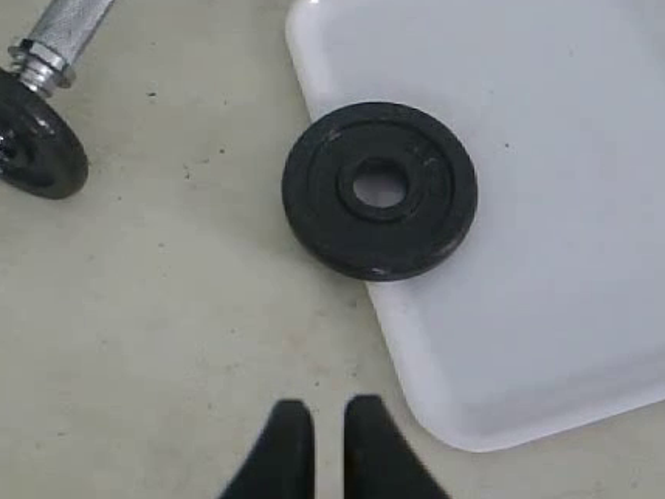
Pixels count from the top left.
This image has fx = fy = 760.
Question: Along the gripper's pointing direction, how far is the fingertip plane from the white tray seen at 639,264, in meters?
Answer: Around 0.222 meters forward.

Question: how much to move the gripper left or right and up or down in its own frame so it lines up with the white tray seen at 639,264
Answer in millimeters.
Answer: You'd move 145 millimeters right and 58 millimeters down.

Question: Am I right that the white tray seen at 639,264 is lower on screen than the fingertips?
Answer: No.

